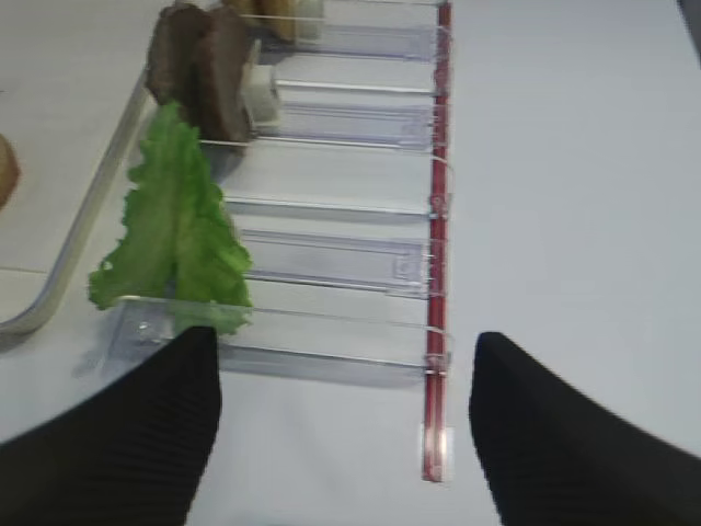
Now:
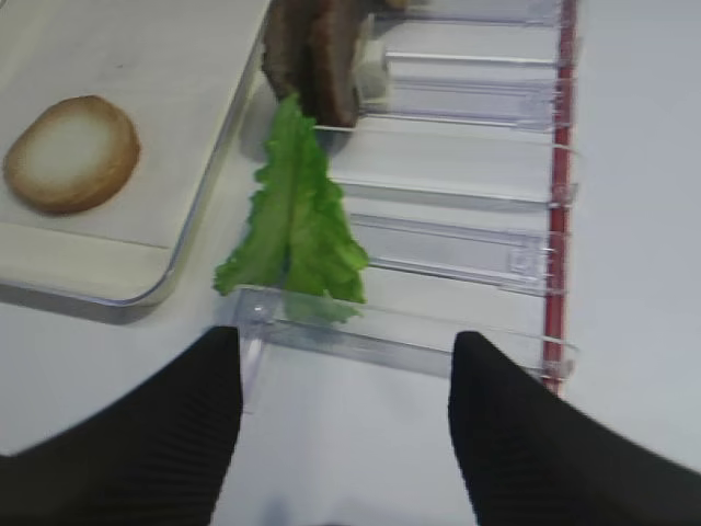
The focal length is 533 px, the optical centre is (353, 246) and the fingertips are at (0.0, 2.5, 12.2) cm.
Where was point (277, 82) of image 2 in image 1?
[162, 96]
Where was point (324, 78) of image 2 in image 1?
[210, 94]
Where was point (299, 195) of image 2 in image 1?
[182, 203]
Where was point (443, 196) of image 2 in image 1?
[332, 211]
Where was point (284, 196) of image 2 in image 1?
[166, 204]
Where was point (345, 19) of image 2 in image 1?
[232, 42]
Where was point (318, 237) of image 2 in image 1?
[201, 243]
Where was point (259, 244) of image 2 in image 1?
[138, 252]
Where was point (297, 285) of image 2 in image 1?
[183, 296]
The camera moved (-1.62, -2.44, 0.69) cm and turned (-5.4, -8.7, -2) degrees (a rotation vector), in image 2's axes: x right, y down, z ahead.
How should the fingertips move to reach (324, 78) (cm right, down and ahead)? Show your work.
Same point in image 1: (210, 94)
Lens distortion: small
With the camera's turn undone = (210, 94) rotated by (5.4, 8.7, 2) degrees = (297, 40)
Disparity in y = 40 - 78 = -38 px
Pixels from centre = 40 - 246 = -206 px
Depth = (focal length · move down - pixels from centre · move ahead) / disparity = (533 · (-2.44) - (-206) · 0.69) / (-38) = (-1300.52 - (-142.14)) / (-38) = -1158.38 / (-38) = 30.5 cm
Right of the camera = (x - centre x) · depth / focal length = (324 - 353) · 30.5 / 533 = -1.7 cm
Down from the camera = (y - centre y) · depth / focal length = (78 - 246) · 30.5 / 533 = -9.6 cm
Offset = (right, down, depth) - fingertips = (-1.7, -9.6, 30.5) - (0.0, 2.5, 12.2) = (-1.7, -12.1, 18.3) cm
Between the fingers? no
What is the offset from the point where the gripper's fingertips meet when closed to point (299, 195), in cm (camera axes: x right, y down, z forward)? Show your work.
Same point in image 1: (182, 203)
Lens distortion: small
With the camera's turn undone = (182, 203) rotated by (5.4, 8.7, 2) degrees = (269, 150)
Disparity in y = 150 - 195 = -45 px
Pixels from centre = 150 - 246 = -96 px
Depth = (focal length · move down - pixels from centre · move ahead) / disparity = (533 · (-2.44) - (-96) · 0.69) / (-45) = (-1300.52 - (-66.24)) / (-45) = -1234.28 / (-45) = 27.4 cm
Right of the camera = (x - centre x) · depth / focal length = (299 - 353) · 27.4 / 533 = -2.8 cm
Down from the camera = (y - centre y) · depth / focal length = (195 - 246) · 27.4 / 533 = -2.6 cm
Offset = (right, down, depth) - fingertips = (-2.8, -2.6, 27.4) - (0.0, 2.5, 12.2) = (-2.8, -5.1, 15.2) cm
Between the fingers? no
